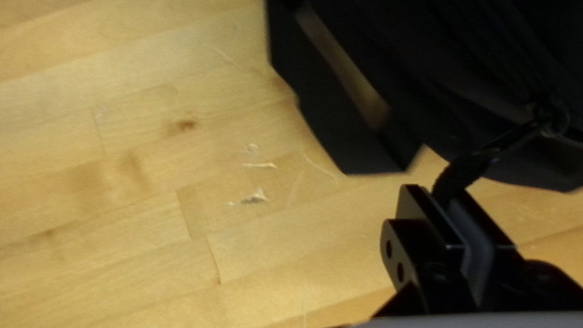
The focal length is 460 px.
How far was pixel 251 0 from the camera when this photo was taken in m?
0.255

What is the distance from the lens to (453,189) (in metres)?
0.153

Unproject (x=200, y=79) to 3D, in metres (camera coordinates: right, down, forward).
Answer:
(-0.050, -0.046, 0.249)

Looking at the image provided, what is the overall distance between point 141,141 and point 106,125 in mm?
21

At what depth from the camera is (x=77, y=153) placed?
9.44 inches

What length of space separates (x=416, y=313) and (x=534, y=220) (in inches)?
7.25

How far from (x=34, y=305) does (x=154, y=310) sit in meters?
0.065

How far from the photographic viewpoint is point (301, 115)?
0.253 metres

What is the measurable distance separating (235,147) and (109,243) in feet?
0.280

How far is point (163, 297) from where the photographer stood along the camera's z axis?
238mm

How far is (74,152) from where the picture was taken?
0.240 m

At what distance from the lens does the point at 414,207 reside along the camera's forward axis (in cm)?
14.6

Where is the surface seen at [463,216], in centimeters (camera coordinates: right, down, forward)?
(5.0, 1.6, 14.1)

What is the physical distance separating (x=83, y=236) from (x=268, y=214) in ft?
0.331

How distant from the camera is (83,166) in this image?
0.239m

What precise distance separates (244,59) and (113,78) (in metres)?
0.072

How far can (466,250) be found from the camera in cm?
12.5

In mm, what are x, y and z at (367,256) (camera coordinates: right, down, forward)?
(40, 50, 250)
